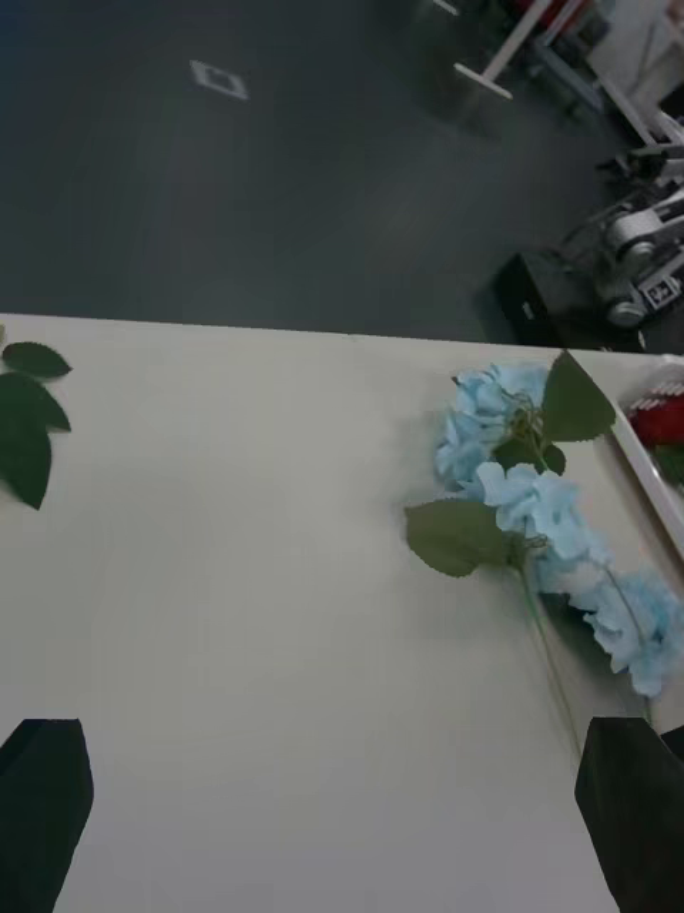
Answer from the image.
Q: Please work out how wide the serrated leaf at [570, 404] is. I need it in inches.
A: 2.5 inches.
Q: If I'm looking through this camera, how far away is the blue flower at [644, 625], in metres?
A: 0.507 metres.
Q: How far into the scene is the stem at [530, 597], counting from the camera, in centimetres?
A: 54.9 centimetres.
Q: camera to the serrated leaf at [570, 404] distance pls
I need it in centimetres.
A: 54.2 centimetres.
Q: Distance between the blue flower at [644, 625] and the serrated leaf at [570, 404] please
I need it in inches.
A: 8.5 inches.
